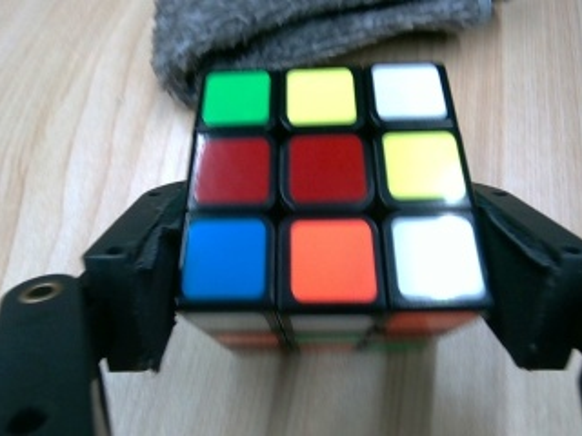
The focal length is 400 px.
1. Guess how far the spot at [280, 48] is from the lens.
About 13.6 centimetres from the camera.
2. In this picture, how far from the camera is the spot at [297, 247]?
That's 7.5 centimetres.
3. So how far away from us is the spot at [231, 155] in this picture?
Roughly 8.4 centimetres from the viewpoint.
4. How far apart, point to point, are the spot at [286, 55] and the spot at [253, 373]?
Approximately 10.5 centimetres.
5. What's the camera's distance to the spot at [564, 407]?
Somewhere near 10.5 centimetres.
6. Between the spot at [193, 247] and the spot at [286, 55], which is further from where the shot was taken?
That would be the spot at [286, 55].
